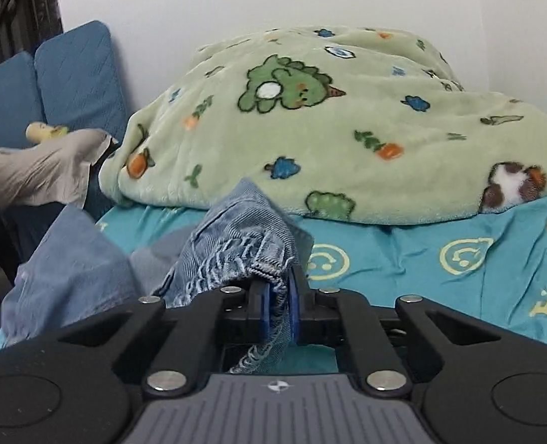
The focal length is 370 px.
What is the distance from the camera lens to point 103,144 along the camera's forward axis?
1.04m

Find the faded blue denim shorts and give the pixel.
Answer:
(239,251)

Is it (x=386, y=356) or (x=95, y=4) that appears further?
(x=95, y=4)

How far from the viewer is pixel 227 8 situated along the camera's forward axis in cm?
104.1

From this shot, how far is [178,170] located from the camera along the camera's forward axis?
648 millimetres

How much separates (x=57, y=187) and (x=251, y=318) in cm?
94.9

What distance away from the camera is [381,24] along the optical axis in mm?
1007

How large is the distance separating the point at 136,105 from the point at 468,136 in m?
1.10

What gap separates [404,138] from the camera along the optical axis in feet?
1.81

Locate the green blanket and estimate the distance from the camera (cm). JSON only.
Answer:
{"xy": [329, 135], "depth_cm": 58.1}

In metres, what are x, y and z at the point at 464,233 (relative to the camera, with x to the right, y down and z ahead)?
(0.238, 0.019, 0.426)

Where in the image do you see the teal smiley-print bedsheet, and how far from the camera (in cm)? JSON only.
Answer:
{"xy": [530, 286], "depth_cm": 31.0}

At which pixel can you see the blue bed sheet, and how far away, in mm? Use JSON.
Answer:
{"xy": [530, 256], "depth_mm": 345}

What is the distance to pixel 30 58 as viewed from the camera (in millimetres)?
1082

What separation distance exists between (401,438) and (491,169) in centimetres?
49.3

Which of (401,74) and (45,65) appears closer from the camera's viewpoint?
(401,74)

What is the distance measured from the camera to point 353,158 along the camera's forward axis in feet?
1.80

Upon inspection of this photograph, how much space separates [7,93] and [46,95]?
8.11 inches

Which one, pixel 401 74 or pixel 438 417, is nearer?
pixel 438 417

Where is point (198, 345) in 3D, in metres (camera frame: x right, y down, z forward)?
(-0.015, 0.025, 0.070)

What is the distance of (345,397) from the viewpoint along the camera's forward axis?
0.06m
